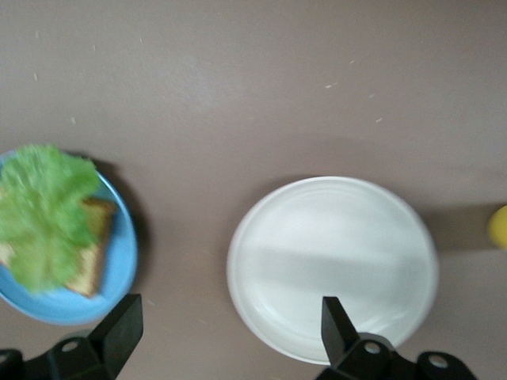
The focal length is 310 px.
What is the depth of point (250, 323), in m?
0.32
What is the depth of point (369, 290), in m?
0.32
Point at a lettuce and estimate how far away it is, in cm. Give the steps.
Pixel: (46, 182)
Opposite edges: (49, 146), (49, 289)
Size in the image = 289 − 146 = 143 px
True size ≈ 15.7 cm
Distance = focal length × true size ÷ size in the image = 310 × 15.7 ÷ 143 = 34.0 cm
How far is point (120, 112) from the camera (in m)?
0.32
